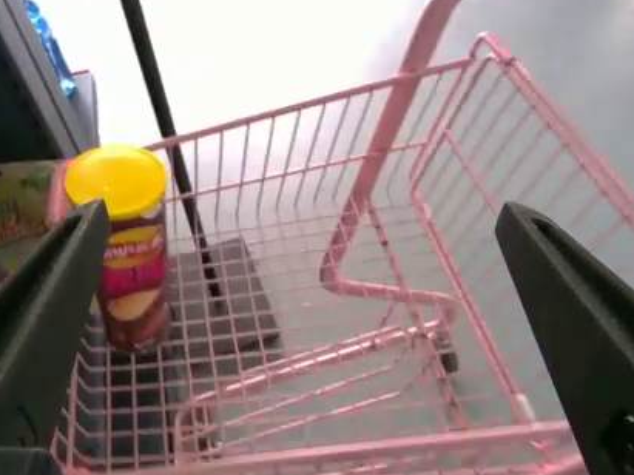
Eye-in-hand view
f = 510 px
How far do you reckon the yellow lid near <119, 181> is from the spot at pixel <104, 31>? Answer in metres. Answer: 1.57 m.
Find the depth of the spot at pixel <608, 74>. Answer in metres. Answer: 1.85 m.
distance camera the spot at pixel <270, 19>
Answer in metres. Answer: 1.96 m.
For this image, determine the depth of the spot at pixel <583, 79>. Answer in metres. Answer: 1.82 m.
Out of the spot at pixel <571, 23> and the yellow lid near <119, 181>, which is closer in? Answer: The yellow lid near <119, 181>.
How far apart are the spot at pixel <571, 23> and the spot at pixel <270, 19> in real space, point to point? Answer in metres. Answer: 1.13 m.
